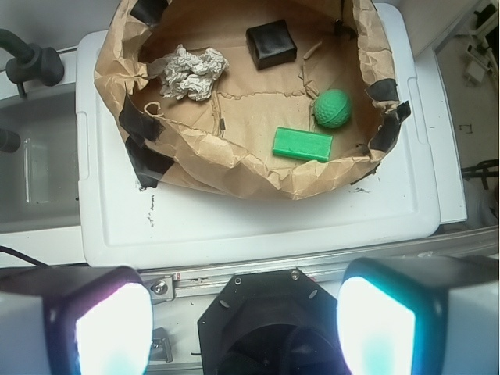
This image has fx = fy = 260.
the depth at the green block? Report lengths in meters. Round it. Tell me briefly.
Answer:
About 0.28 m.
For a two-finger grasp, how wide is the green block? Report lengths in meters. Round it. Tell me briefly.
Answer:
Looks like 0.03 m.
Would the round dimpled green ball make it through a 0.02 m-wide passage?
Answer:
nope
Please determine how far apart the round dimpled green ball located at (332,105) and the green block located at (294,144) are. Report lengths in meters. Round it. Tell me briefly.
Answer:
Looks like 0.06 m.
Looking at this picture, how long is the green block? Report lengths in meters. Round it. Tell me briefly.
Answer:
I'd guess 0.06 m.
